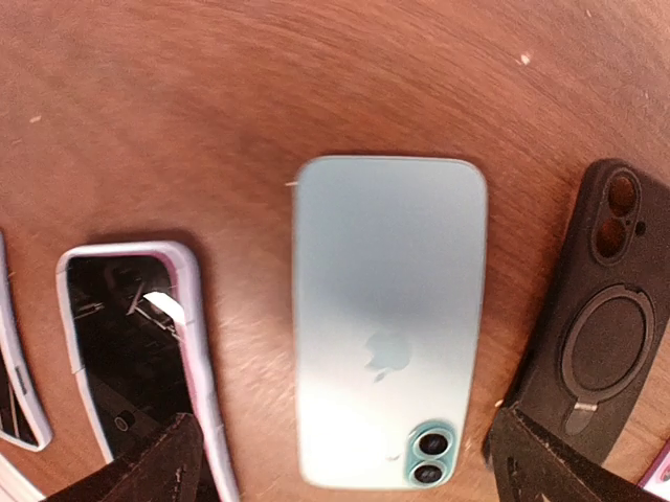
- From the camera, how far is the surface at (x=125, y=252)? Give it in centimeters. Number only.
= 12.9
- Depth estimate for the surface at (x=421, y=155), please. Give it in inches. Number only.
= 5.1
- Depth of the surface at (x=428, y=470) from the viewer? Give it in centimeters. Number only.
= 13.3
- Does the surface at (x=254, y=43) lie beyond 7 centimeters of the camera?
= Yes.
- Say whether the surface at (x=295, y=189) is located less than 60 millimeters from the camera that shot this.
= No.
